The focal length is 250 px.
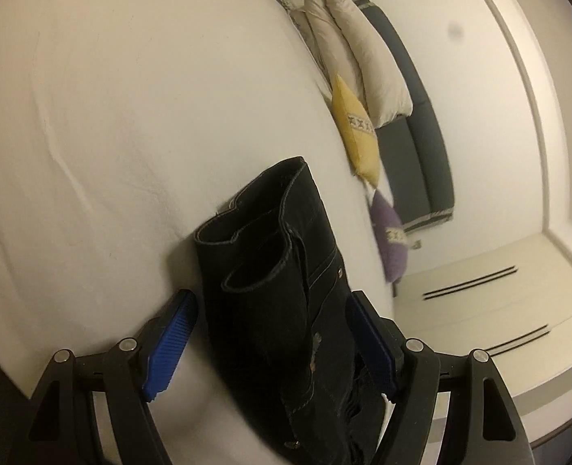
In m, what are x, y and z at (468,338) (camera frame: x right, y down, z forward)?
(1.588, 0.908, 1.572)

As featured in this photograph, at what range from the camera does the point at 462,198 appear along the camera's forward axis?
2.083m

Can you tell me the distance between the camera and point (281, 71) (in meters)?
0.443

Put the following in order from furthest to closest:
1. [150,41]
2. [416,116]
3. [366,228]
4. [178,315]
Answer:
[416,116]
[366,228]
[150,41]
[178,315]

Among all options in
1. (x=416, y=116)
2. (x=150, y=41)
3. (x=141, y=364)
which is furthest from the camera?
(x=416, y=116)

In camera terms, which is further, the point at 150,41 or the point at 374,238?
the point at 374,238

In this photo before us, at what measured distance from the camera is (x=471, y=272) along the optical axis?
2.153 meters

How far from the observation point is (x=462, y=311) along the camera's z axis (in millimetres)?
1834

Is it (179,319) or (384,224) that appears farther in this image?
(384,224)

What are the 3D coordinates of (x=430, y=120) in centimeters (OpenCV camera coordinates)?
(129.7, -98.5, 177.6)

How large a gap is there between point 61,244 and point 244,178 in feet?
0.501

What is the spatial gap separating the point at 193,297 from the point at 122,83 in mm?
129

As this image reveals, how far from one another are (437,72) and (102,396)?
2645mm

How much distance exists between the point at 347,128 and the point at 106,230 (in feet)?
3.035

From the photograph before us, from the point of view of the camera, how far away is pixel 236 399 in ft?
0.415

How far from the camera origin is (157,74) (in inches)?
5.05

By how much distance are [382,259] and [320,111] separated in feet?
2.152

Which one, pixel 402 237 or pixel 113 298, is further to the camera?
pixel 402 237

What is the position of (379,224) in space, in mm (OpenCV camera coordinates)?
(419, -35, 1062)

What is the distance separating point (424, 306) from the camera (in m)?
2.118

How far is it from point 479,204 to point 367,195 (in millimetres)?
1850

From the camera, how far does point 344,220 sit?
0.537 m

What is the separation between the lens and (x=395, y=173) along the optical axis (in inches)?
79.72
